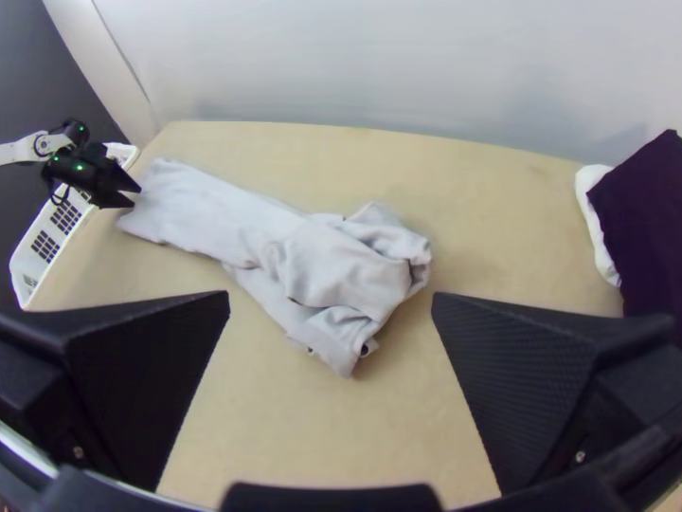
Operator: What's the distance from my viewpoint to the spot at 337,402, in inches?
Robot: 12.1 in
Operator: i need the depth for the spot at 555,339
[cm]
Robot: 5.1 cm
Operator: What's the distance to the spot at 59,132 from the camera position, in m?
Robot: 0.412 m
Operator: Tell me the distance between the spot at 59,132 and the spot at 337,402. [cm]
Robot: 66.0 cm
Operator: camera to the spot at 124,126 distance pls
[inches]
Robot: 51.7 in
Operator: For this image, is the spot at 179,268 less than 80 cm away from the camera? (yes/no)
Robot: yes
